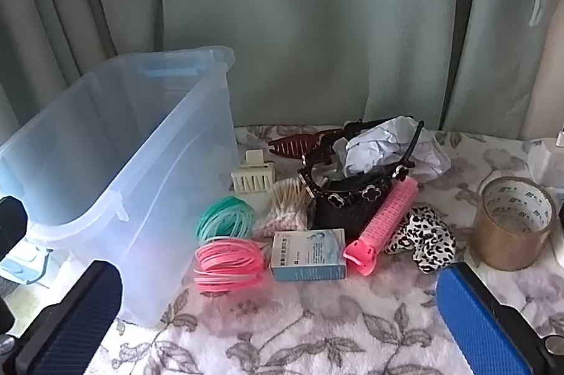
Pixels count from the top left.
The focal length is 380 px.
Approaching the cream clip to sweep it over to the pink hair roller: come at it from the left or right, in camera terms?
Left.
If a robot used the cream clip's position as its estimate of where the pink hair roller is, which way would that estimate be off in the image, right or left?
Left.
